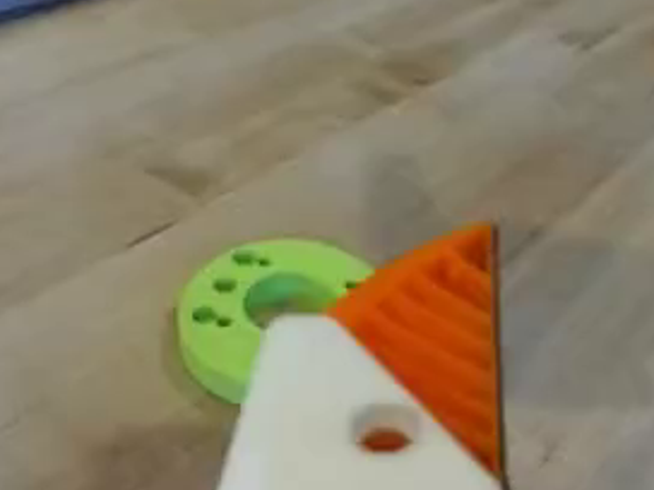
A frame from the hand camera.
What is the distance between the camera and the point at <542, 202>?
about 47.7 cm
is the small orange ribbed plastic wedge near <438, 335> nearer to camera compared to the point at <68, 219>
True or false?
true
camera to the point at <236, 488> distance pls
about 10.9 cm
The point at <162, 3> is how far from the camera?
about 62.5 cm
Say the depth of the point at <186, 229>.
about 44.0 cm
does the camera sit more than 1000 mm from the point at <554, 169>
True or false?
false
